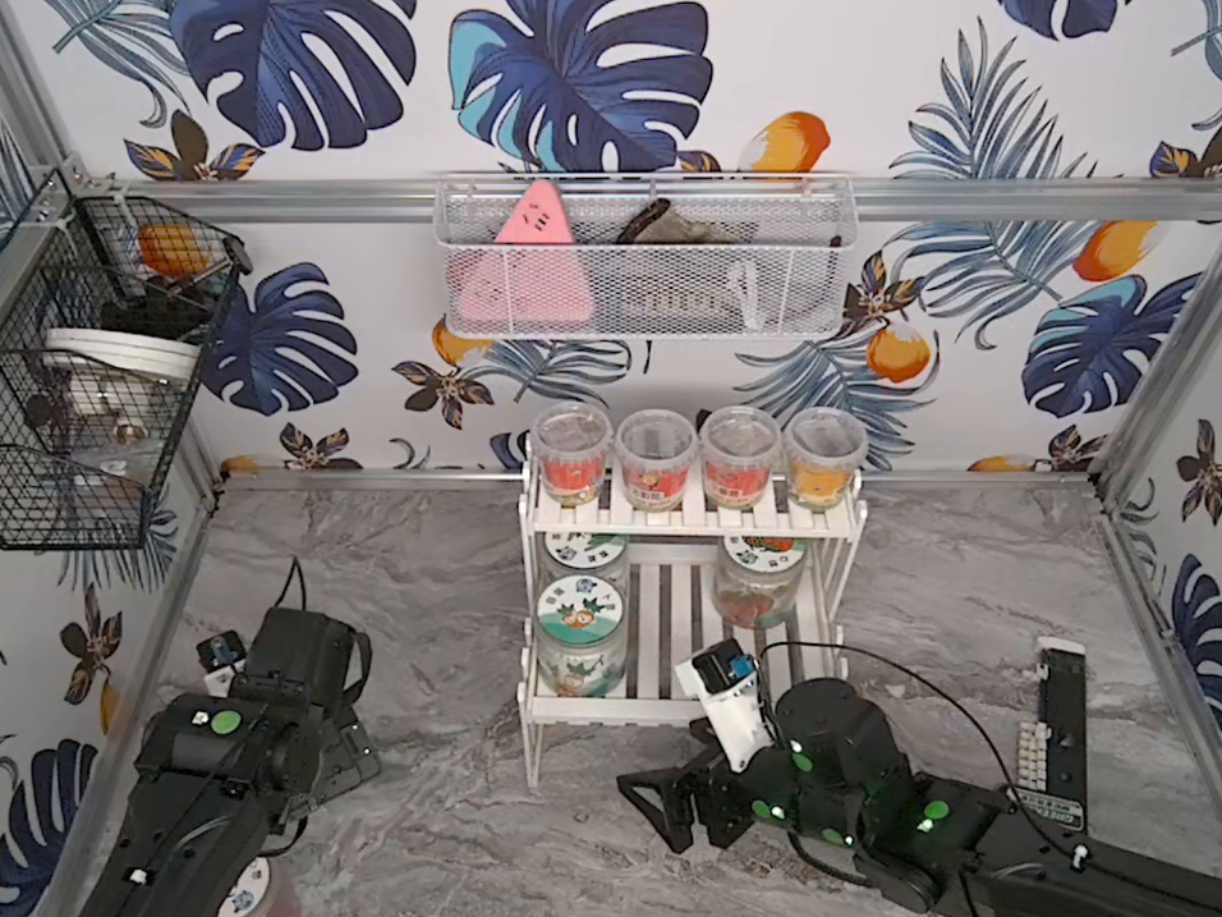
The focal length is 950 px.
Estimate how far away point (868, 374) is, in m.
1.158
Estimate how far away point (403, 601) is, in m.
1.127
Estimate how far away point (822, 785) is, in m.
0.634
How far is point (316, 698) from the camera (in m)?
0.620
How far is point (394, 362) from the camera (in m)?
1.153
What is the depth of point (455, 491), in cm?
123.6
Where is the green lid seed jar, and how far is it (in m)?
(566, 553), 0.880 m
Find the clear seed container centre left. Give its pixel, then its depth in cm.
(656, 448), 79.2 cm
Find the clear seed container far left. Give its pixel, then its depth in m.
(570, 441), 0.796 m
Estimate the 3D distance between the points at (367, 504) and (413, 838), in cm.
46.3
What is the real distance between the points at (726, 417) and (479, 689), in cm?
42.5
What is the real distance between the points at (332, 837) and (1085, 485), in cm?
103.9
